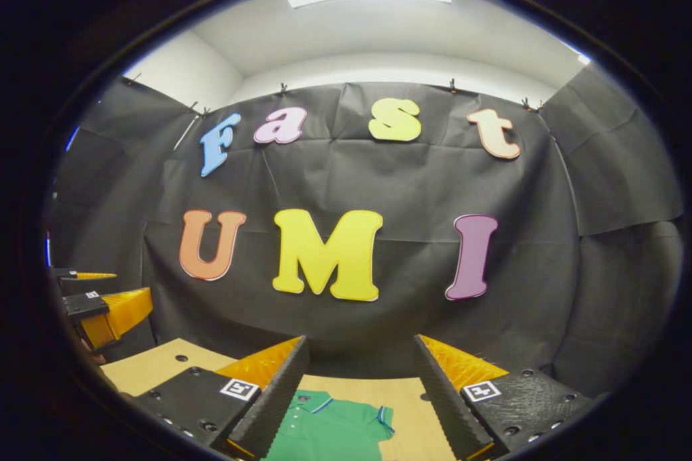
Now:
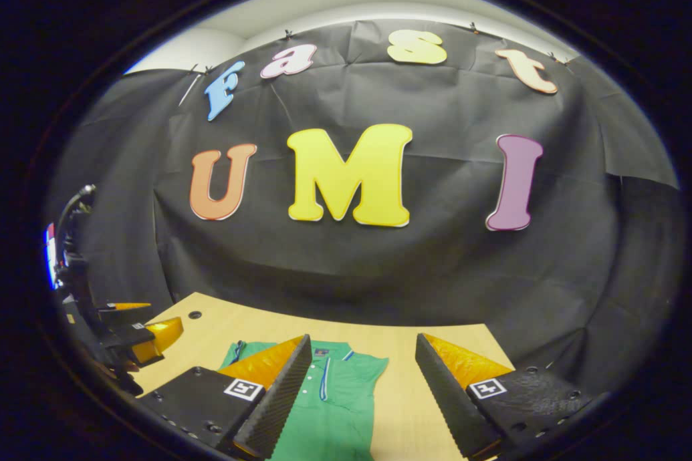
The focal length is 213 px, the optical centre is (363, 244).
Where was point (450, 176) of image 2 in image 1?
[414, 257]
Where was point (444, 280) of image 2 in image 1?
[411, 342]
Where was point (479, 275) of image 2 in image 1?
[442, 336]
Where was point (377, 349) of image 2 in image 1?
[355, 396]
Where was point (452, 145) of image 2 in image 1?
[417, 228]
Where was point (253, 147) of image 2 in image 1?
[243, 217]
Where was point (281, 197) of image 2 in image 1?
[266, 269]
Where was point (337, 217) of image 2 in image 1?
[316, 291]
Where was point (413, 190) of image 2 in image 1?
[382, 270]
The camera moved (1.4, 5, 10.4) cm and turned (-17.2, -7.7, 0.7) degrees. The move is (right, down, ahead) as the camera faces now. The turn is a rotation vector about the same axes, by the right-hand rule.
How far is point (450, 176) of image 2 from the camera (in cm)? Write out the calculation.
Match in image 1: (414, 257)
Lens distortion: too large to triangulate
Depth ≈ 48.0 cm
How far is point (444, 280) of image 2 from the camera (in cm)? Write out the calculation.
Match in image 1: (411, 342)
Lens distortion: too large to triangulate
Depth ≈ 57.7 cm
